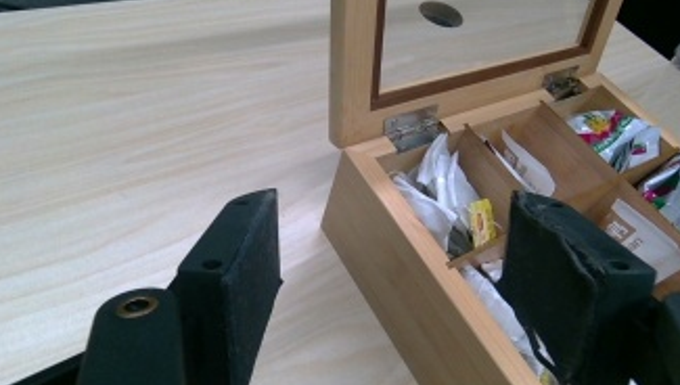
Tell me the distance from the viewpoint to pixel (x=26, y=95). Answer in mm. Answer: Approx. 313 millimetres.
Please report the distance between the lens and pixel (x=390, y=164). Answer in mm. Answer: Approx. 243 millimetres.
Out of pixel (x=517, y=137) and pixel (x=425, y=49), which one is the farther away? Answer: Pixel (x=517, y=137).
